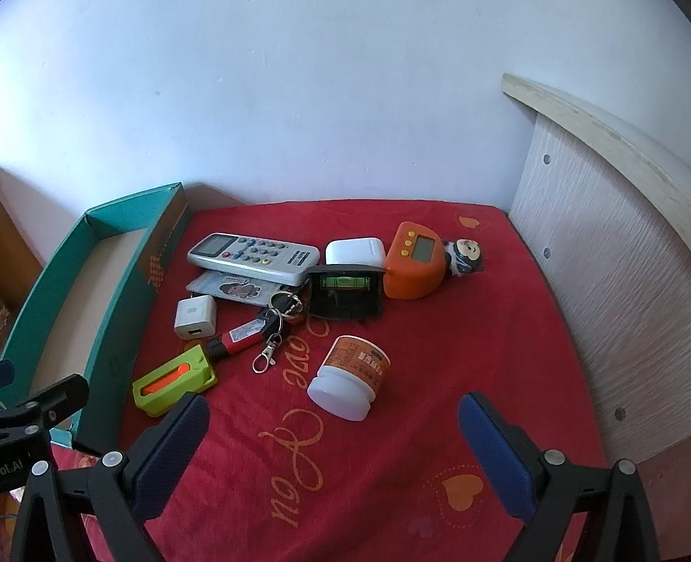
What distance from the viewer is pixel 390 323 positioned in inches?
8.92

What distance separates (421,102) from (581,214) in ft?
0.637

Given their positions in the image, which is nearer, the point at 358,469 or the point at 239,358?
the point at 358,469

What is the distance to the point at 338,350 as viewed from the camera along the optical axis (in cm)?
17.3

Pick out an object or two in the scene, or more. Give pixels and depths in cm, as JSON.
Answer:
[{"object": "card", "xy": [236, 289], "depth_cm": 24.3}, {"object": "white jar", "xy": [350, 385], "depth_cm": 16.0}]

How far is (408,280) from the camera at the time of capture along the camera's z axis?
0.224 m

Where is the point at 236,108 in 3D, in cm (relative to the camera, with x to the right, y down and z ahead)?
(-11.4, -19.0, 27.5)

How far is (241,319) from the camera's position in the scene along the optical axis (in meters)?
0.233

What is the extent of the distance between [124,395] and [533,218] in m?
0.442

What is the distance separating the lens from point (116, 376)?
0.175 meters

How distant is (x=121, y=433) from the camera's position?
0.161m

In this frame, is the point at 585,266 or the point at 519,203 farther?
the point at 519,203

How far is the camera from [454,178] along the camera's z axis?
1.082 ft

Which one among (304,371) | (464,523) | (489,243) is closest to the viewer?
(464,523)

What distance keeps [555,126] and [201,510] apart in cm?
44.3

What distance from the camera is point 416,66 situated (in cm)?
24.6

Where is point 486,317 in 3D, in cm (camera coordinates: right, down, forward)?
(11.5, 2.8, 22.8)

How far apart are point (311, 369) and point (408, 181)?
243mm
